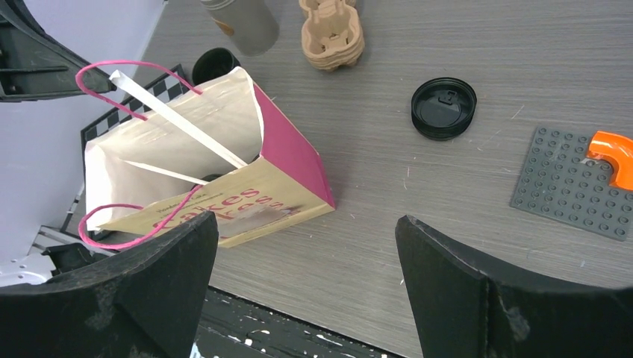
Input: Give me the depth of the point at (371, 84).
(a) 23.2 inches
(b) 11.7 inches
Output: a
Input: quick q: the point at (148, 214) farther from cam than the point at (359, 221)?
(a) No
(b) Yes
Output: a
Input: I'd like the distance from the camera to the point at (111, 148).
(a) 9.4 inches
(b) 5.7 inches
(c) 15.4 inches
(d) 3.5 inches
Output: c
